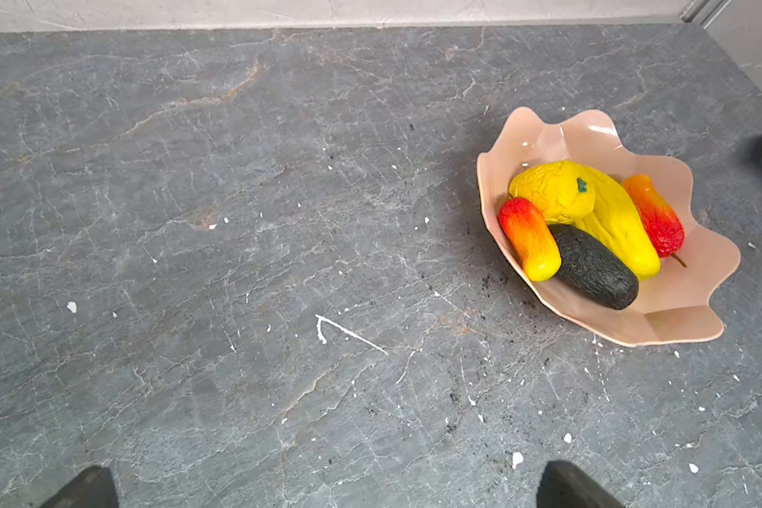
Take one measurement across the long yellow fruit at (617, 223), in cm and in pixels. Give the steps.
True size ≈ 4.6 cm
Edge pixels: (602, 242), (633, 204)
Apparent size = √((633 − 602)² + (242 − 204)²) = 49 px
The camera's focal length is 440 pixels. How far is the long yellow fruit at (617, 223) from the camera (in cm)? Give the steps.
Distance = focal length × true size / apparent size = 440 × 4.6 / 49 = 41.3 cm
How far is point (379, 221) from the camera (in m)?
0.445
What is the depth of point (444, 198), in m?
0.474
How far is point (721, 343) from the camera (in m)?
0.438
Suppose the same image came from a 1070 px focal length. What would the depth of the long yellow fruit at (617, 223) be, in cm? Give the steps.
Distance = focal length × true size / apparent size = 1070 × 4.6 / 49 = 100.4 cm
